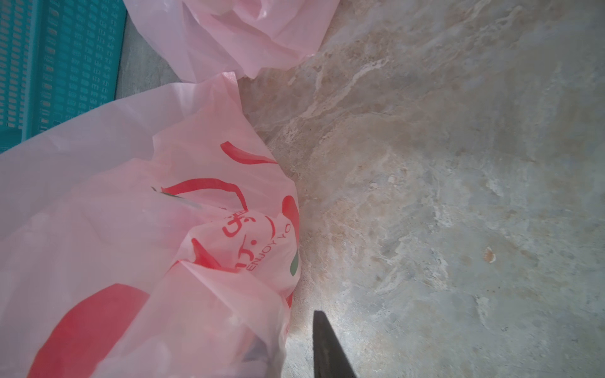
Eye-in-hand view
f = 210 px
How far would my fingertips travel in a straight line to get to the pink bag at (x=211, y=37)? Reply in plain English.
The pink bag at (x=211, y=37) lies roughly 20.6 cm from the fingertips.
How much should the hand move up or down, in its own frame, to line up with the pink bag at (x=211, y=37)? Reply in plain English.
The TCP, moving up or down in the gripper's own frame to center on the pink bag at (x=211, y=37), needs to go 12.1 cm up.
